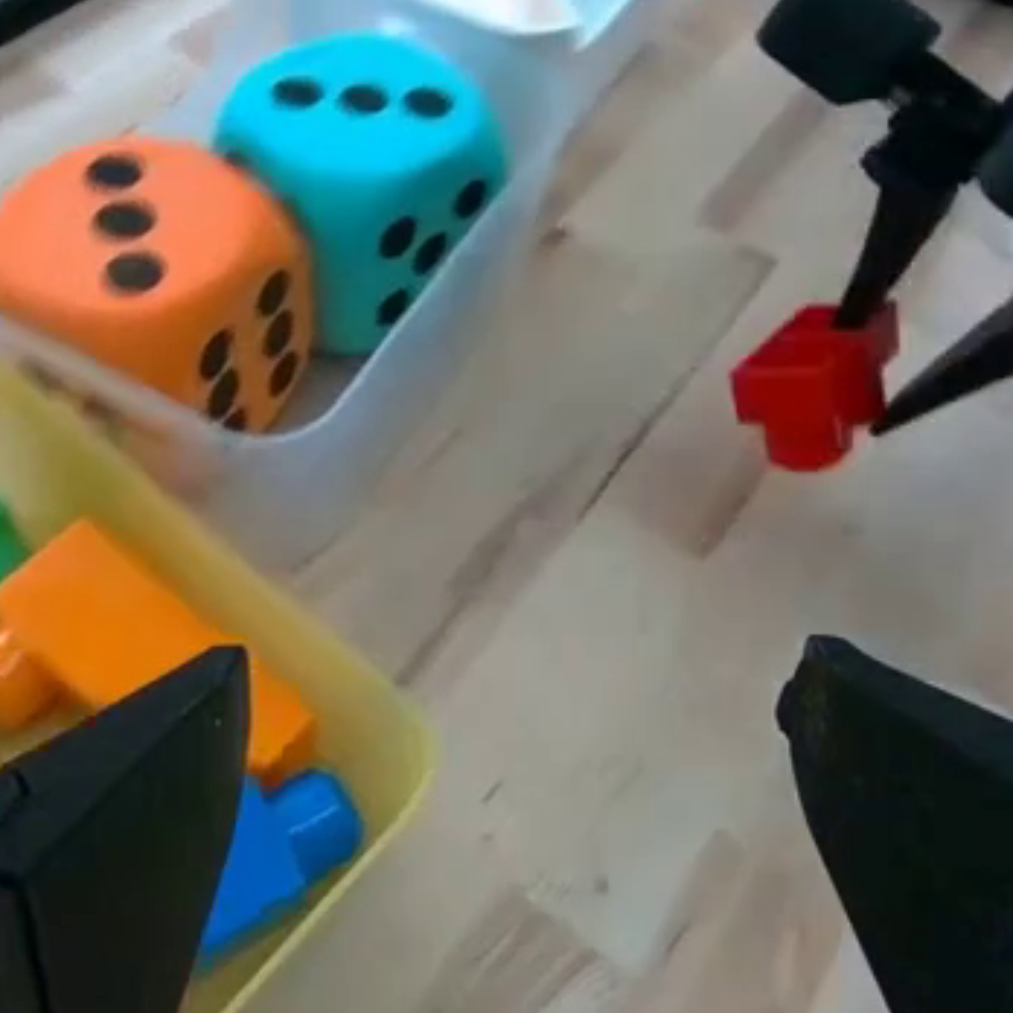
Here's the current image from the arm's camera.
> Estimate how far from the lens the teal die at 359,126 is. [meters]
0.302m.
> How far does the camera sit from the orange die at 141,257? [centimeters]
26.6cm.
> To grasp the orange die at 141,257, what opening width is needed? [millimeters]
99mm.
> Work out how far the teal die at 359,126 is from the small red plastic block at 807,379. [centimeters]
16.2cm.
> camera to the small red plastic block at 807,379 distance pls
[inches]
11.4in.
